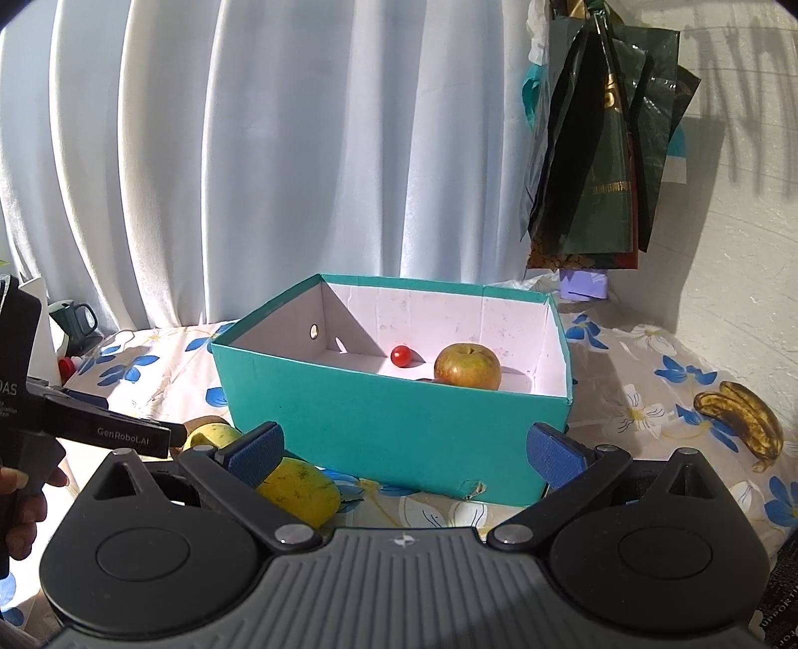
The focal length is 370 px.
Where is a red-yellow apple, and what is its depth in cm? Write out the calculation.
Location: (464, 363)
Opposite edges: (434, 361), (500, 368)
Size in the image = sqrt((500 - 434)^2 + (368 - 361)^2) = 66 px
Physical size ≈ 6.8 cm
Depth = focal length * physical size / size in the image = 370 * 6.8 / 66 = 38.1 cm
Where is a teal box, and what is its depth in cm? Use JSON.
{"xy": [361, 418], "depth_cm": 26.6}
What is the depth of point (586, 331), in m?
0.53
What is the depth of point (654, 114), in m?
0.32
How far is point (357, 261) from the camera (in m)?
0.64
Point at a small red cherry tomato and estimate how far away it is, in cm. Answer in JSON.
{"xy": [400, 354], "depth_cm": 45.8}
